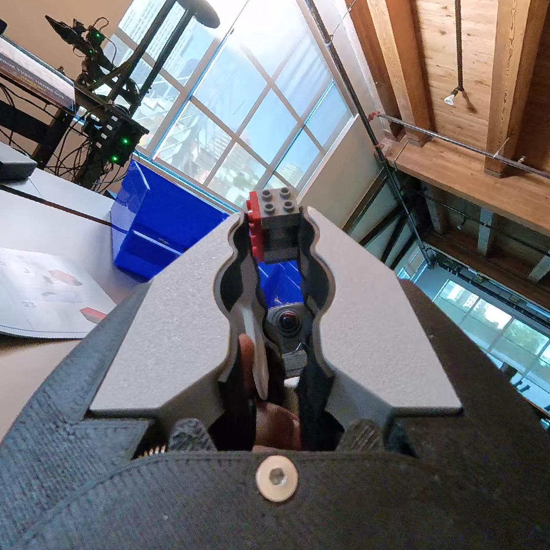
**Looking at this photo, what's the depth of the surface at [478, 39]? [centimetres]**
roughly 308 cm

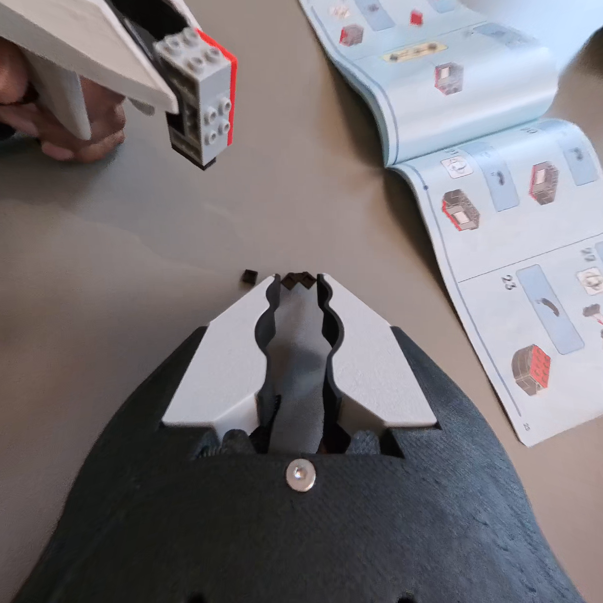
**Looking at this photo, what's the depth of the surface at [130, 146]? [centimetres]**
roughly 19 cm

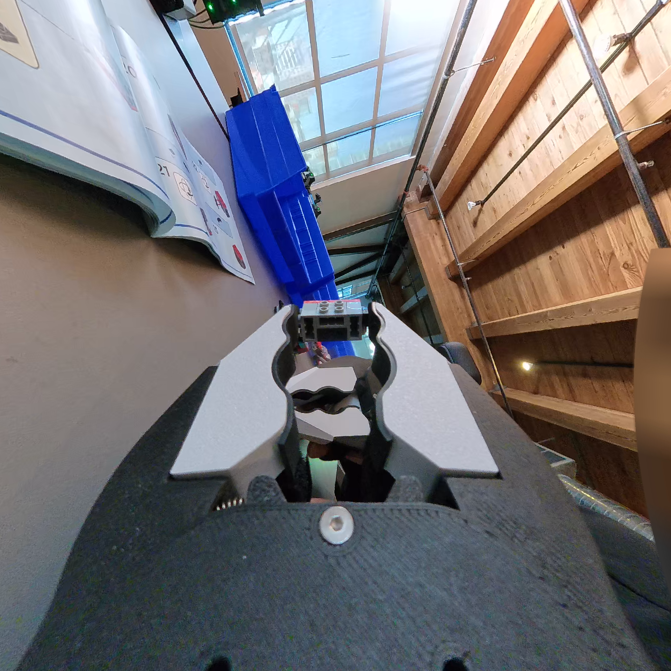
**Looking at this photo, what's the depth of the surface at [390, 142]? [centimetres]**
roughly 408 cm

